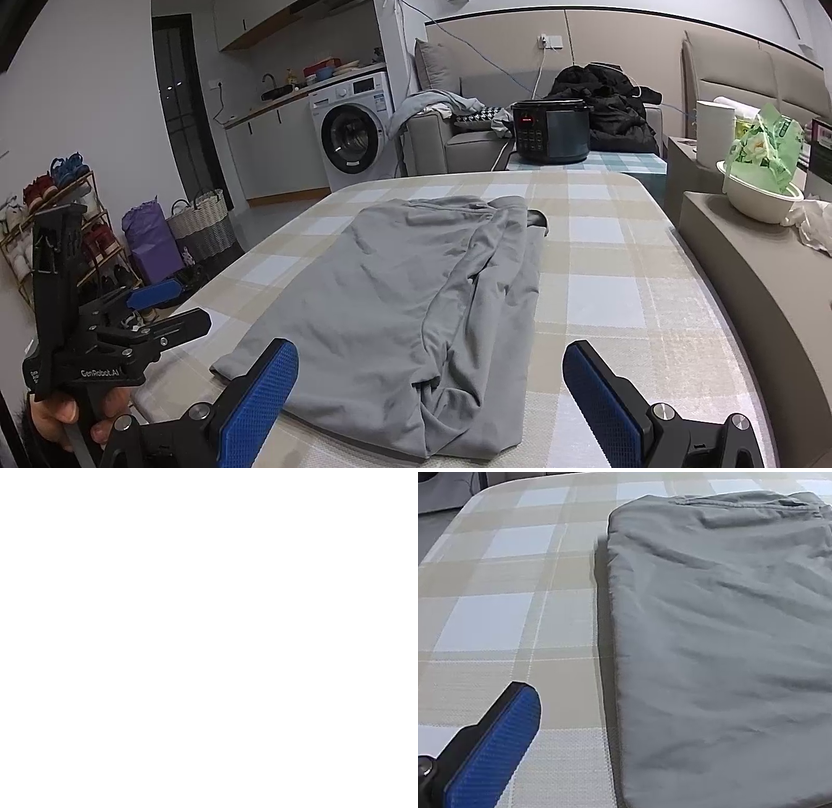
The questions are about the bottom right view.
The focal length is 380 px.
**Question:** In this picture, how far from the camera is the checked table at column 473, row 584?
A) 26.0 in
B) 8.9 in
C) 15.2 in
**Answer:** C

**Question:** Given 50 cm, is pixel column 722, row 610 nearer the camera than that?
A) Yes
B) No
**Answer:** A

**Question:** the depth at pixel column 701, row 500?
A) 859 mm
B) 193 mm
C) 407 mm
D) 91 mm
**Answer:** C

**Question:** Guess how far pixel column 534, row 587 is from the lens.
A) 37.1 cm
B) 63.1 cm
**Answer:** A

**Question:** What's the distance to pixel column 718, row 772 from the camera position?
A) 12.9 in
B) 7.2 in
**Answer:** B

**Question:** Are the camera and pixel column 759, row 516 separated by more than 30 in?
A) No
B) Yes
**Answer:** A

